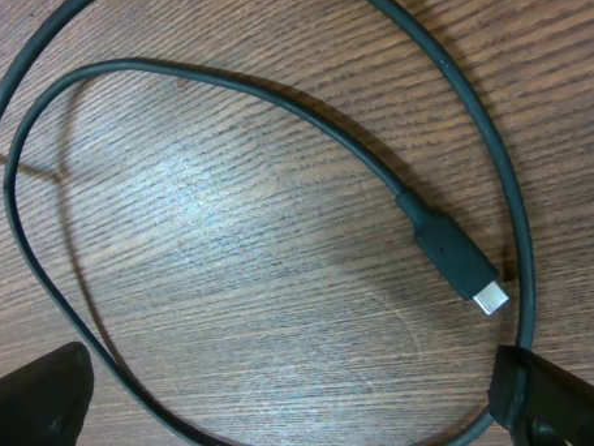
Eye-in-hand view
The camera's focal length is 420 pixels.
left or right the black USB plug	Right.
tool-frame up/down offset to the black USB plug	Up by 1.0cm.
